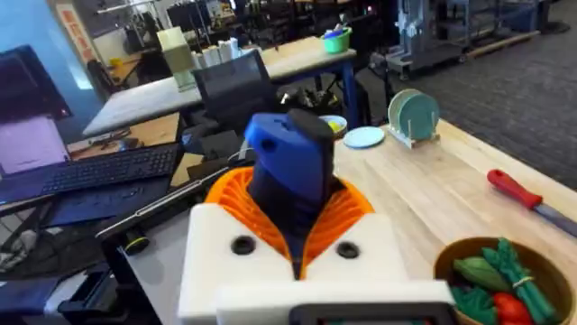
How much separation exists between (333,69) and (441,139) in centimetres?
132.4

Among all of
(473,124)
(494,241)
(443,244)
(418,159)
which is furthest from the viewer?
(473,124)

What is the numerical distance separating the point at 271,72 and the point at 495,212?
164.2 centimetres

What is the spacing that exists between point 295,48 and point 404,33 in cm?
171.3

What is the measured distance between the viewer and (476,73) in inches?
134.91

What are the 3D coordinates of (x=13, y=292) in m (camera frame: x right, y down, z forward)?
(-0.332, 0.160, 0.391)

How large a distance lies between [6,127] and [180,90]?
1003 mm

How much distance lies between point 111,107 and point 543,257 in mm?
2527

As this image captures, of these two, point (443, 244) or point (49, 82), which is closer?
point (443, 244)

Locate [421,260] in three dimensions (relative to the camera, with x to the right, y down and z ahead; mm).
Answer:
(213, 170, 545)

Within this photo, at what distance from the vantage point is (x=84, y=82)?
2.421 meters

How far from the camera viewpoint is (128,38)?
14.396 feet

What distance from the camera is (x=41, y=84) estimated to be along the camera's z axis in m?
1.596

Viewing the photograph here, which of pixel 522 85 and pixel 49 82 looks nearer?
pixel 49 82

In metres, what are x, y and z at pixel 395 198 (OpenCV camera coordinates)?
(0.217, 0.086, 0.697)

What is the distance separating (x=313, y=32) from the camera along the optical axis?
13.043 feet

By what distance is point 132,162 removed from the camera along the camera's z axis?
3.506ft

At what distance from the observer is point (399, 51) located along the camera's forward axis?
378.8cm

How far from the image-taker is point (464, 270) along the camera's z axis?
424 millimetres

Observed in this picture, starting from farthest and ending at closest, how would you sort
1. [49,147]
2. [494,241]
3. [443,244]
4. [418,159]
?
[49,147], [418,159], [443,244], [494,241]

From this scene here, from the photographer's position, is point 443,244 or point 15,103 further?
point 15,103

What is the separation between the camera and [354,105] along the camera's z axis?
2.269m

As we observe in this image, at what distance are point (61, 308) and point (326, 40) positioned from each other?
78.96 inches
